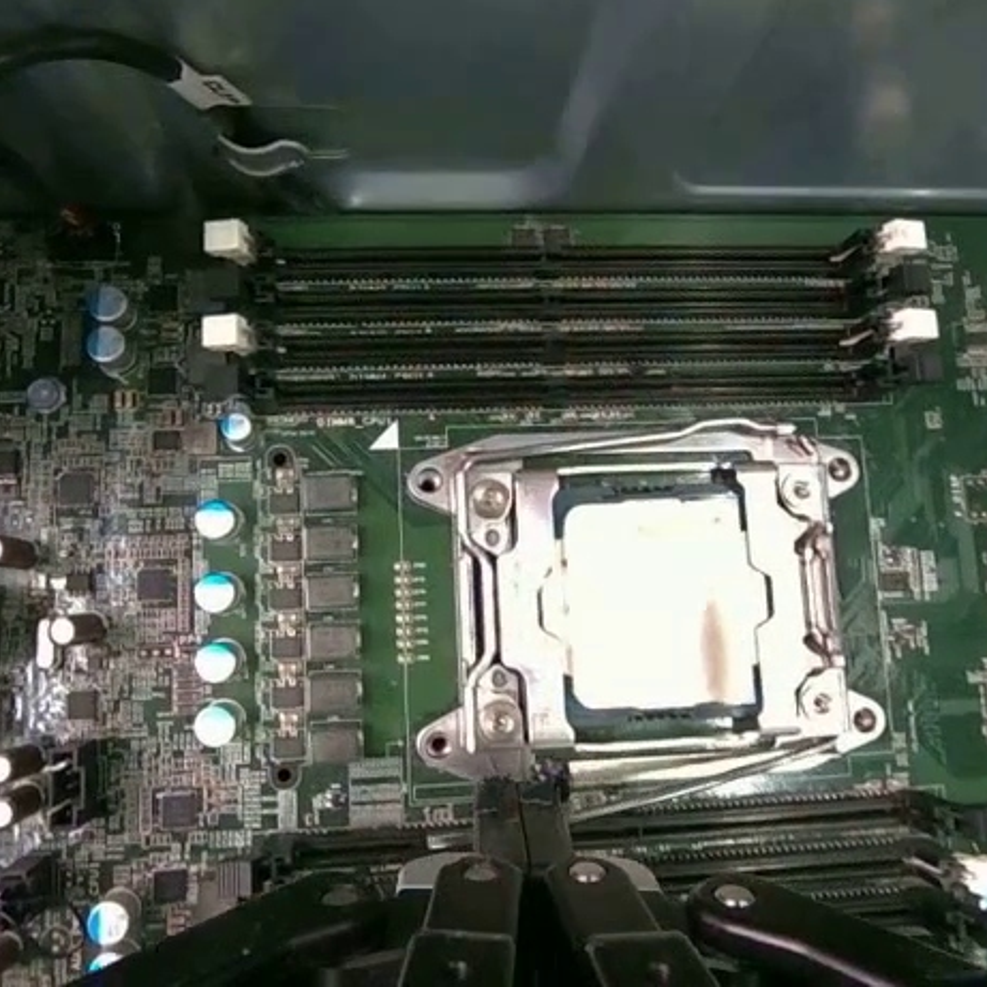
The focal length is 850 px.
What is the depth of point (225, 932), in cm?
9.3
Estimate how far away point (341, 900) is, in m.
0.101
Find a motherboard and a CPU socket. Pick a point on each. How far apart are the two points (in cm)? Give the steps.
Motherboard: at (739, 517), depth ≈ 18.7 cm
CPU socket: at (649, 585), depth ≈ 18.1 cm
Gap across the image ≈ 2.5 cm
Depth gap = 18.7 - 18.1 = 0.6 cm
Distance = sqrt(gap across the image^2 + depth gap^2) = sqrt(2.5^2 + 0.6^2) = 2.6 cm
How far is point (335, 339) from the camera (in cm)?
18.8
